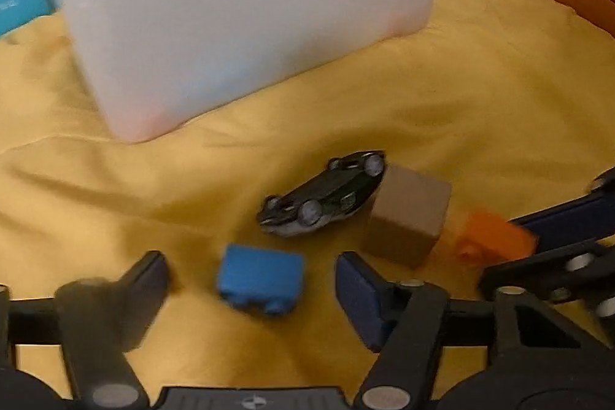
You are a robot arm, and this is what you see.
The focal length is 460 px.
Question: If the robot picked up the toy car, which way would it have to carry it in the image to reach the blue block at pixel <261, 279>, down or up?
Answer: down

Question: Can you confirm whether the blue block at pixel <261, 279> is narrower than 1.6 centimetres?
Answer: nope

